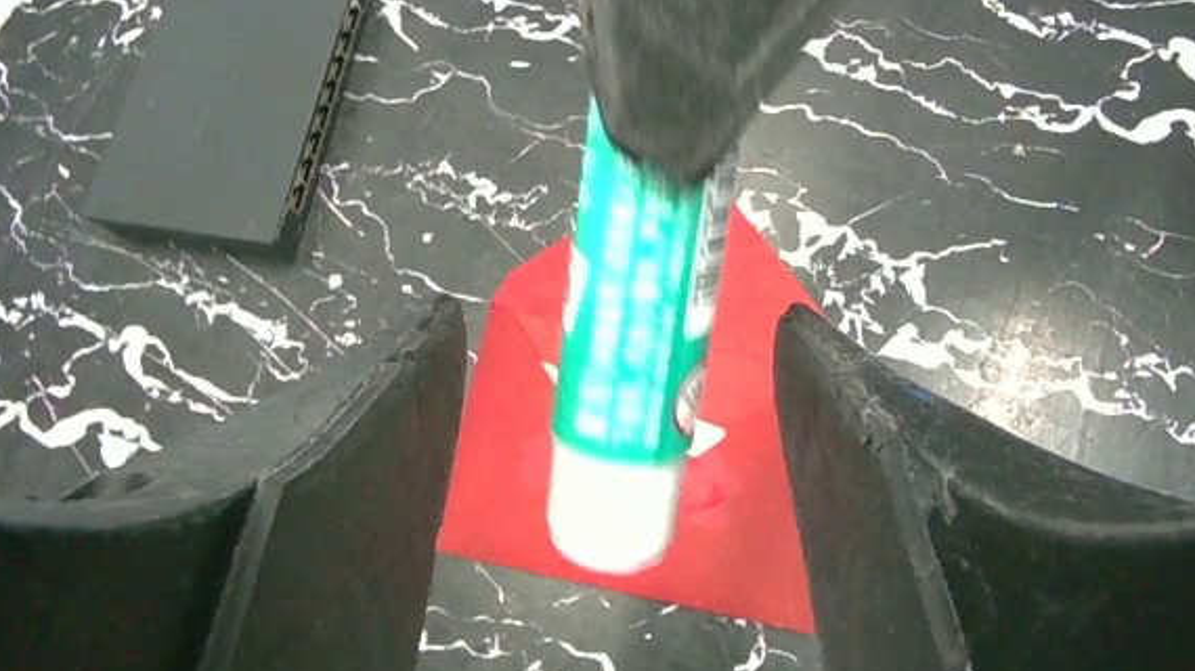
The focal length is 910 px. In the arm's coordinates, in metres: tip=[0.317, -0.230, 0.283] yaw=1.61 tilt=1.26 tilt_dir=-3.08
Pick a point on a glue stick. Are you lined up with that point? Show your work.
Glue stick: pixel (648, 233)
Where the gripper would land, going straight down: (614, 313)
Gap right in the image ≈ 0.007 m
Gap up in the image ≈ -0.002 m
Image right, in the arm's axes = (cos(yaw), sin(yaw)) = (cos(1.61), sin(1.61)) = (-0.039, 0.999)
Image up, in the arm's axes = (-sin(yaw), cos(yaw)) = (-0.999, -0.039)
Move = gap right × image right + gap up × image up = 0.007 × (-0.039, 0.999) + (-0.002) × (-0.999, -0.039) = (0.002, 0.007) m
Target = tip + move = (0.317, -0.230) + (0.002, 0.007) = (0.319, -0.223) m
Length of the move = √(0.002² + 0.007²) = 0.007 m
Lined up (within 0.02 m)? 0.007 < 0.02, so yes
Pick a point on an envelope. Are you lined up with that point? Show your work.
Envelope: pixel (728, 573)
Where the gripper would land, going straight down: (614, 313)
Gap right in the image ≈ 0.028 m
Gap up in the image ≈ -0.040 m
Image right, in the arm's axes = (cos(yaw), sin(yaw)) = (cos(1.61), sin(1.61)) = (-0.039, 0.999)
Image up, in the arm's axes = (-sin(yaw), cos(yaw)) = (-0.999, -0.039)
Move = gap right × image right + gap up × image up = 0.028 × (-0.039, 0.999) + (-0.040) × (-0.999, -0.039) = (0.039, 0.030) m
Target = tip + move = (0.317, -0.230) + (0.039, 0.030) = (0.356, -0.200) m
Length of the move = √(0.039² + 0.030²) = 0.049 m
Lined up (within 0.02 m)? 0.049 ≥ 0.02, so no
